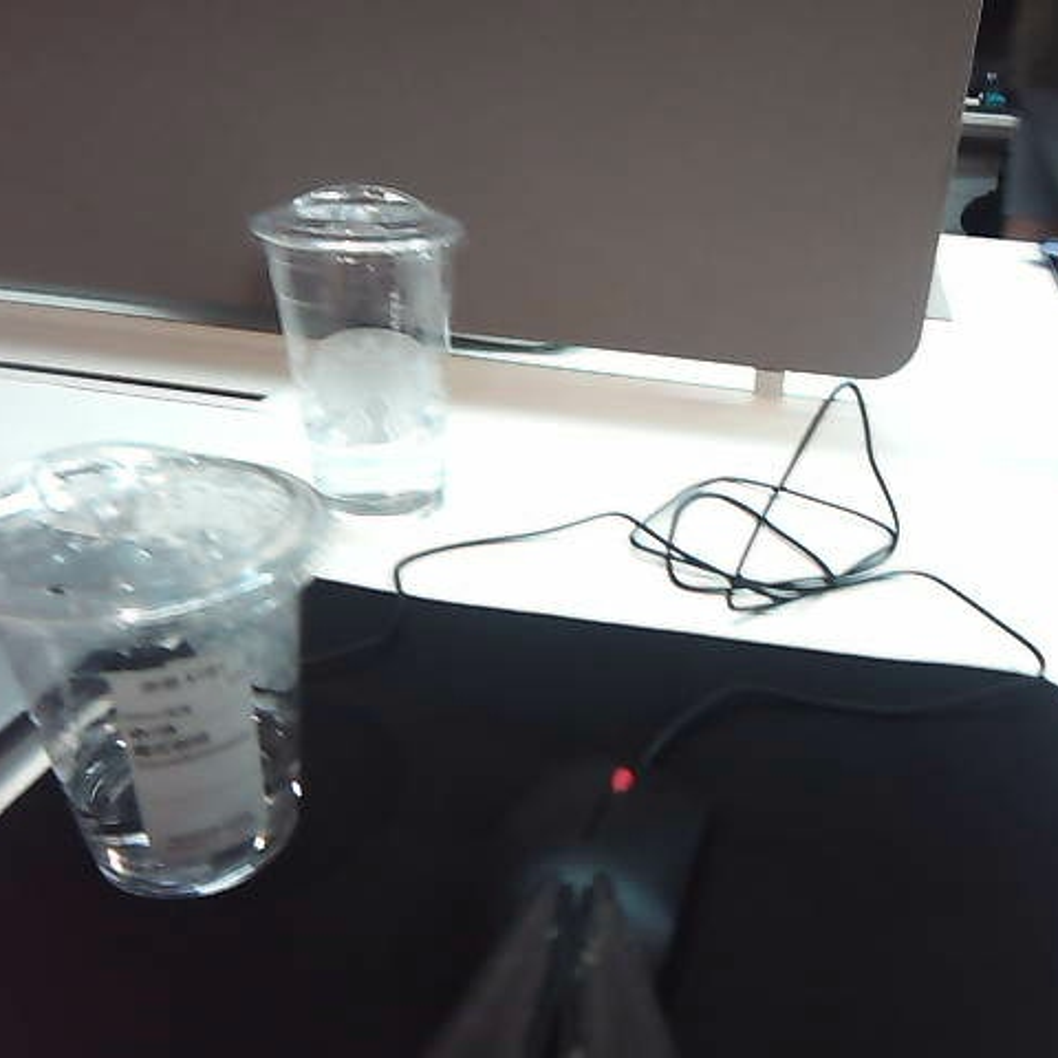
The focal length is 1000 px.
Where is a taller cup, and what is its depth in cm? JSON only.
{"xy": [358, 252], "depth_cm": 43.6}
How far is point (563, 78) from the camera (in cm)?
64.7
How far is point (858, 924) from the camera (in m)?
0.298
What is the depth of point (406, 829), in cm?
32.0
